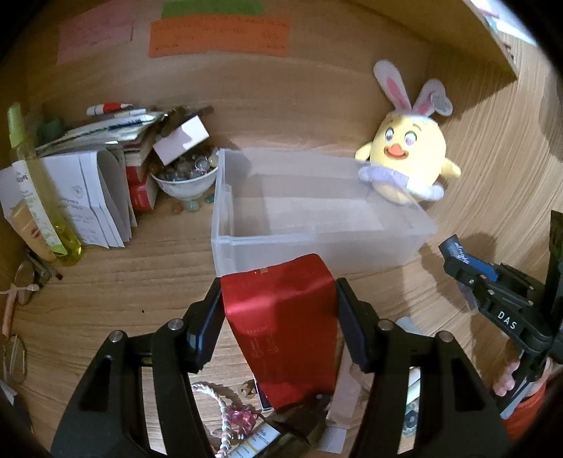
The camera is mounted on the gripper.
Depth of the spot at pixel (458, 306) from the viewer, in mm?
225
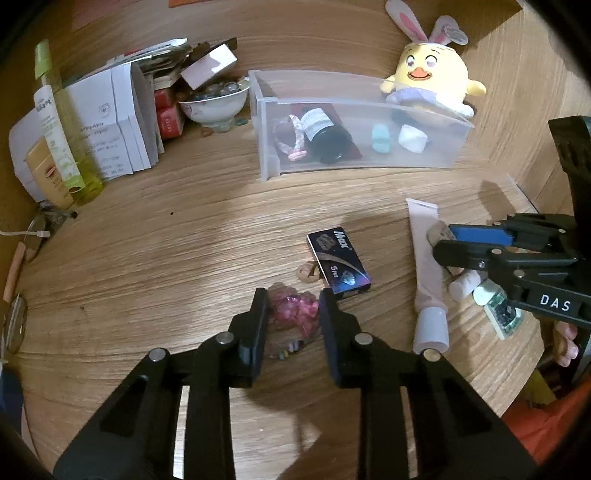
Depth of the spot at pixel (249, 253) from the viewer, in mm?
153
